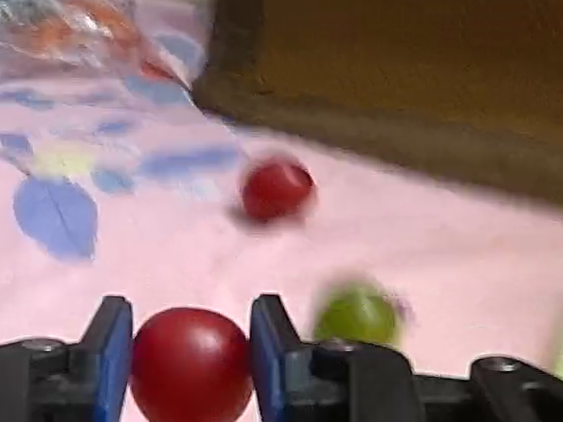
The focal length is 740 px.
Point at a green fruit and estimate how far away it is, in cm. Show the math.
Pixel: (360, 315)
Endpoints: (321, 309), (397, 316)
Size in the image = sqrt((397 - 321)**2 + (316 - 309)**2) = 76 px
Actual size ~ 2.4 cm
Distance from the camera = focal length * actual size / size in the image = 740 * 2.4 / 76 = 23.4 cm
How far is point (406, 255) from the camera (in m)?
0.280
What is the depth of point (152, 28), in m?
0.494
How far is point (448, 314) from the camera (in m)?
0.249
